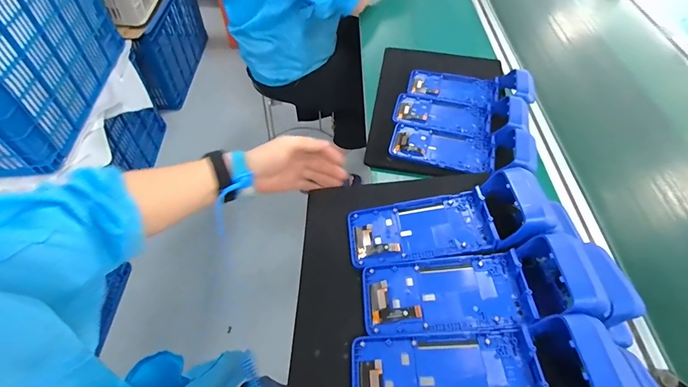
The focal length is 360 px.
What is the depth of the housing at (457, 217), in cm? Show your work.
Opposite edges: (350, 257), (549, 200)
True span ≈ 25.2 cm
Apparent span = sqrt((549 - 350)^2 + (257 - 200)^2) = 207 px
Depth = focal length * true span / apparent span = 360 * 25.2 / 207 = 43.8 cm
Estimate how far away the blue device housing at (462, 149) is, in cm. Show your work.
Opposite edges: (389, 148), (537, 152)
True span ≈ 24.2 cm
Apparent span = sqrt((537 - 389)^2 + (152 - 148)^2) = 148 px
Depth = focal length * true span / apparent span = 360 * 24.2 / 148 = 58.9 cm
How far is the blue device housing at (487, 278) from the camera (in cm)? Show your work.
Opposite edges: (362, 292), (630, 281)
True span ≈ 28.2 cm
Apparent span = sqrt((630 - 362)^2 + (292 - 281)^2) = 268 px
Depth = focal length * true span / apparent span = 360 * 28.2 / 268 = 37.9 cm
